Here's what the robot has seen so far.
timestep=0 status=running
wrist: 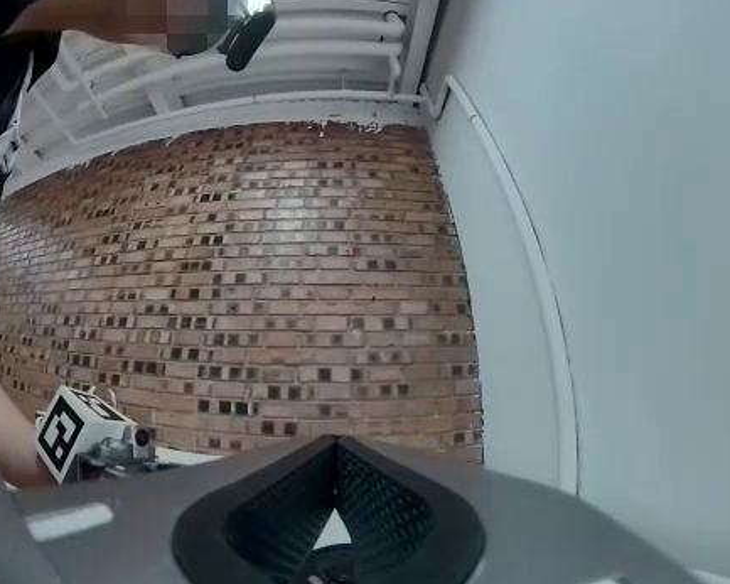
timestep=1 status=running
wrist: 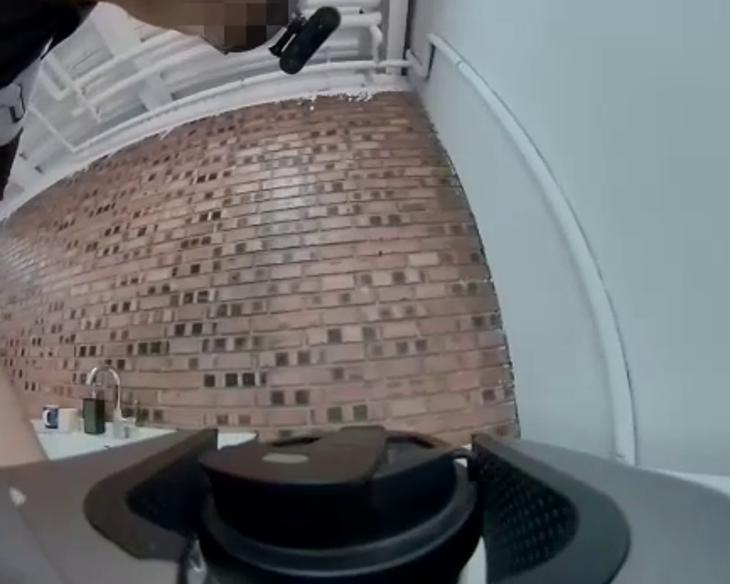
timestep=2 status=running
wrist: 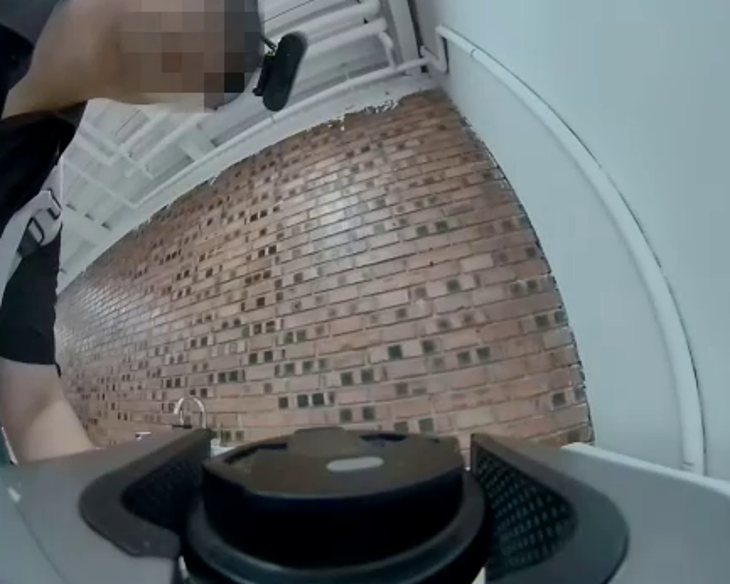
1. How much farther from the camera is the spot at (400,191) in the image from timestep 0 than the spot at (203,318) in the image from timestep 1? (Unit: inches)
14.4 inches.
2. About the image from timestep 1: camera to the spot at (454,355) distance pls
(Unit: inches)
Approx. 30.5 inches.
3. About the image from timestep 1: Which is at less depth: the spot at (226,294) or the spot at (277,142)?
The spot at (226,294).
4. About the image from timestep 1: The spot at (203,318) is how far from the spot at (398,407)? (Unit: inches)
Approx. 28.0 inches.
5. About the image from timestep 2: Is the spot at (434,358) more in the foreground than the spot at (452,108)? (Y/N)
Y.
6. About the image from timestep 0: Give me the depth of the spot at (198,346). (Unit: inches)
Approx. 31.1 inches.
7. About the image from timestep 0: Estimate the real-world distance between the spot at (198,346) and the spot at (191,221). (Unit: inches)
Approx. 22.3 inches.
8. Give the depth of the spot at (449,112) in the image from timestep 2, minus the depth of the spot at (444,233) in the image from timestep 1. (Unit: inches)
8.0 inches.
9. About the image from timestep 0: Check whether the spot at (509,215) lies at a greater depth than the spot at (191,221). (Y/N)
N.
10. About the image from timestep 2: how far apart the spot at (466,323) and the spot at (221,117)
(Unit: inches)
Approx. 81.3 inches.
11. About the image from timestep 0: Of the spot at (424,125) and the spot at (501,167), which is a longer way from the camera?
The spot at (424,125).
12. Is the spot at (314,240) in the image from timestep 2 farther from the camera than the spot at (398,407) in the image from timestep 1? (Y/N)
Y.
